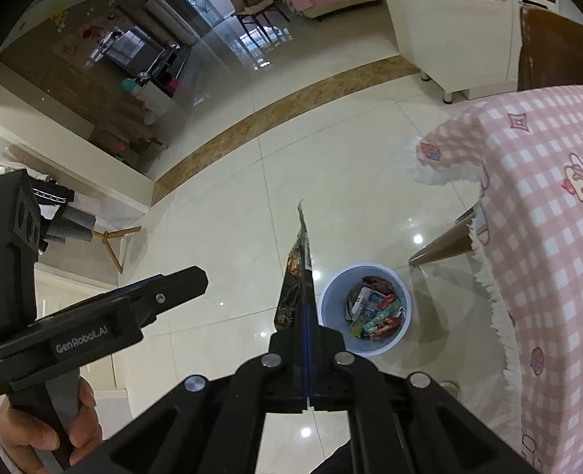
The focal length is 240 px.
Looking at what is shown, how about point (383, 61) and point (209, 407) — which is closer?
point (209, 407)

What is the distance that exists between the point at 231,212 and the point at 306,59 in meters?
1.355

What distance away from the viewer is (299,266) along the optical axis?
123mm

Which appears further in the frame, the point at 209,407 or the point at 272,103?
the point at 272,103

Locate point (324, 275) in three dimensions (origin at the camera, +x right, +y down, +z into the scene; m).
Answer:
(0.125, 0.145, 0.907)

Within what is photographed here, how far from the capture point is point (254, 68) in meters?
1.789

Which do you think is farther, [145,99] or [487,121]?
[145,99]

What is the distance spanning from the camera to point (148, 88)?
6.899 ft

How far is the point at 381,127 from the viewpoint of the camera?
1014 millimetres

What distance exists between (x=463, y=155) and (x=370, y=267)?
42.4 cm

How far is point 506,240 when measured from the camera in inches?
5.71

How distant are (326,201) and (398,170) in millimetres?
333

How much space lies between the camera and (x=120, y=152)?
167.6cm

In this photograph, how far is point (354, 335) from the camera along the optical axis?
717 mm

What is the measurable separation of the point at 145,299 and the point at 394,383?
11.2 centimetres

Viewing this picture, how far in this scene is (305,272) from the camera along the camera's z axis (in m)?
0.119

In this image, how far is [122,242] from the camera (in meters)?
1.787

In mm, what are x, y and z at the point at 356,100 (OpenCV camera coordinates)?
(346, -747, 1137)

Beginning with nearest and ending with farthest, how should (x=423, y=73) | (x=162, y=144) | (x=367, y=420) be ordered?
(x=367, y=420)
(x=423, y=73)
(x=162, y=144)

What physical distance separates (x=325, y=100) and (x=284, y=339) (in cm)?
143.2

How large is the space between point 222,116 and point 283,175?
0.952 meters

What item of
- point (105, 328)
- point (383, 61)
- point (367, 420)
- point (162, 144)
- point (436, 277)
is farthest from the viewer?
point (162, 144)

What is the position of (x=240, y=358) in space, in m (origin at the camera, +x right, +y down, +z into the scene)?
(-0.228, 0.528, 0.946)
